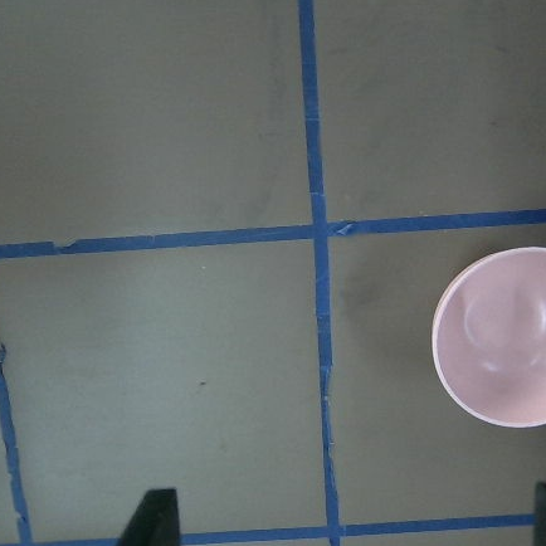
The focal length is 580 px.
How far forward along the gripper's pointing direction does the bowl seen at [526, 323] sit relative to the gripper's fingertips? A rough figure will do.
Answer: Approx. 10 inches
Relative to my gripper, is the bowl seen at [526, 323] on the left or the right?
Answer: Right
